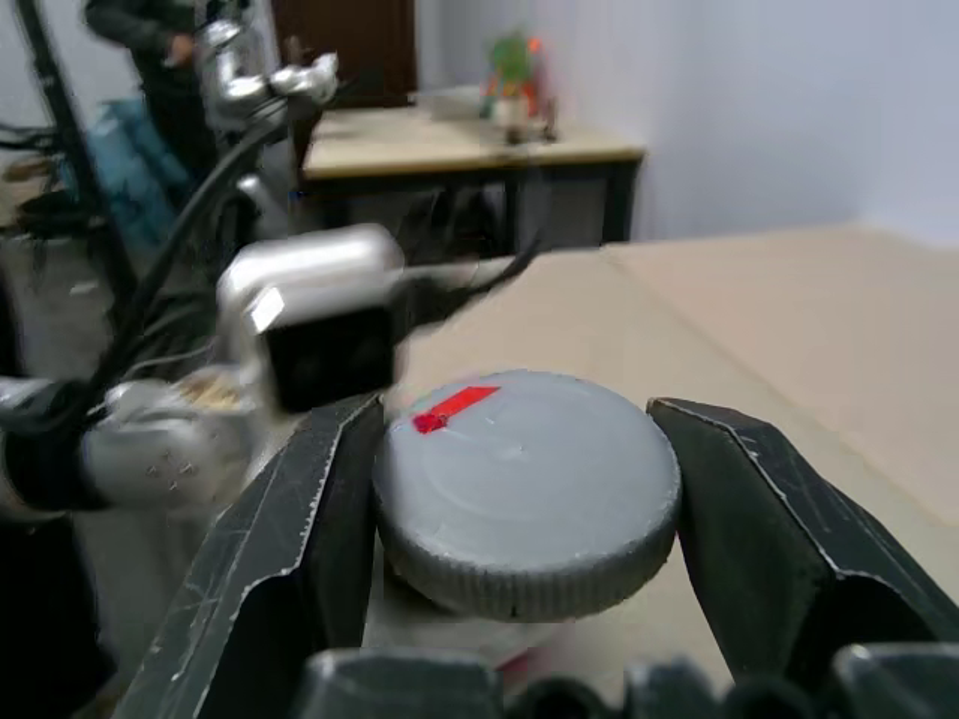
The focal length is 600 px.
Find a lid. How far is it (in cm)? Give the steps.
Position in the image: (526, 487)
Opposite edges: (375, 495), (681, 495)
Size in the image = 681 − 375 = 306 px
Real size ≈ 4.3 cm
Distance = focal length × real size / size in the image = 600 × 4.3 / 306 = 8.4 cm
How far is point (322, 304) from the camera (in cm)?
15.8
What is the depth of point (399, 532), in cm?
7.9
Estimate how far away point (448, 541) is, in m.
0.076
